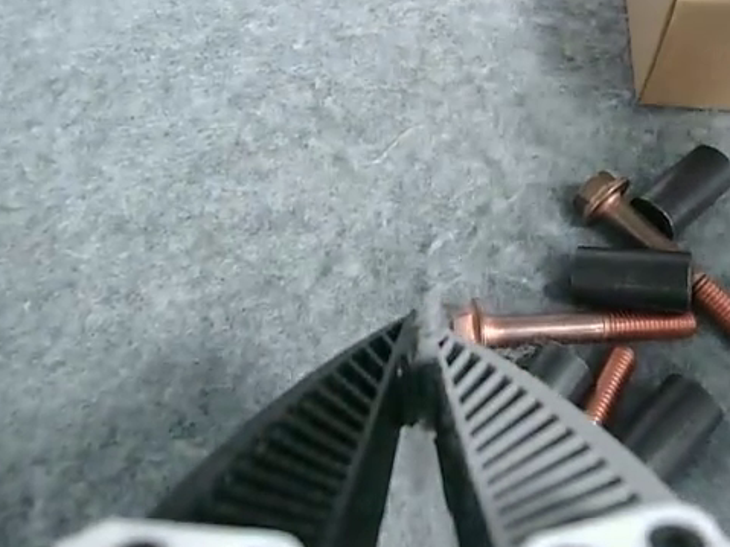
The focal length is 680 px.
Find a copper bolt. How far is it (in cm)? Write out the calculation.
Position in the image: (494, 331)
Opposite edges: (451, 321), (687, 336)
Size in the image = √((687 - 451)² + (336 - 321)²) = 236 px
Physical size ≈ 7.0 cm
Depth = focal length × physical size / size in the image = 680 × 7.0 / 236 = 20.2 cm
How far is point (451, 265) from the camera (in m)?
0.219
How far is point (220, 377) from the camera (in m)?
0.197
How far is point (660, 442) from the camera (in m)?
0.177
